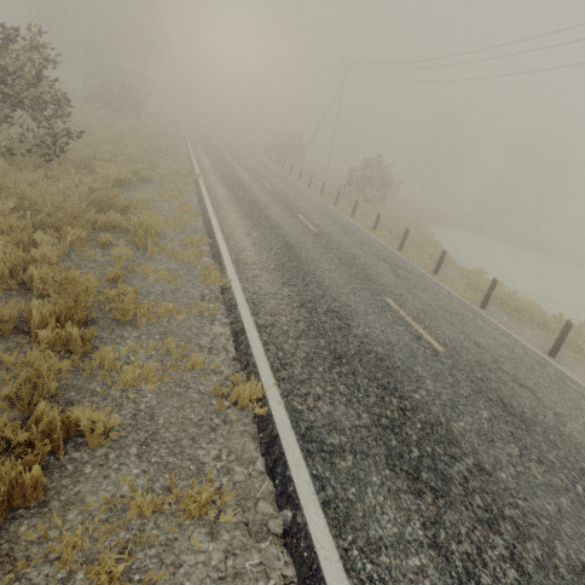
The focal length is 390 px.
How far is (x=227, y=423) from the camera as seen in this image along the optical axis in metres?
4.48

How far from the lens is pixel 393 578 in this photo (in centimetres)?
319

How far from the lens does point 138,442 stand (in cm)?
397

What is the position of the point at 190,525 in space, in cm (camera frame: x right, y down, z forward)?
(-80, 186, 338)

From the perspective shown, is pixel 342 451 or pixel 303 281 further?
pixel 303 281

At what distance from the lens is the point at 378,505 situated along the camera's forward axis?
3759mm

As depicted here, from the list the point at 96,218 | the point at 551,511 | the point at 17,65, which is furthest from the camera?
the point at 17,65

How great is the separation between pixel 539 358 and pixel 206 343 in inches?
297

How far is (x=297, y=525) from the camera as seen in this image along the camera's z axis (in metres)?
3.49

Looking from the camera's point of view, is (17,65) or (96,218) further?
(17,65)

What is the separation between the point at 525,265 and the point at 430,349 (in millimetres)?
25771

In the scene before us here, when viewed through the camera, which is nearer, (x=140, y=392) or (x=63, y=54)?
(x=140, y=392)

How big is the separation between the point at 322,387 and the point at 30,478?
3.13 metres

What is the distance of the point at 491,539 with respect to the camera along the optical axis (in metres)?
3.68

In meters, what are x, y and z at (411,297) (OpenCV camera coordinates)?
(3.07, 0.12, 9.68)

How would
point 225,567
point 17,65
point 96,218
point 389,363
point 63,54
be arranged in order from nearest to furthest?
point 225,567
point 389,363
point 96,218
point 17,65
point 63,54

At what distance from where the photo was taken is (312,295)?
26.2ft

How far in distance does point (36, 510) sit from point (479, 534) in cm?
374

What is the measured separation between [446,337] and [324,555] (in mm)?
5585

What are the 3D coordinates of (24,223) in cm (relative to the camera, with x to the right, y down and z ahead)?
(-452, -122, 694)

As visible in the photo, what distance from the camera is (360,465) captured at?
163 inches

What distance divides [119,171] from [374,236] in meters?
10.1

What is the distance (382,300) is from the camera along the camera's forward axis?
883cm
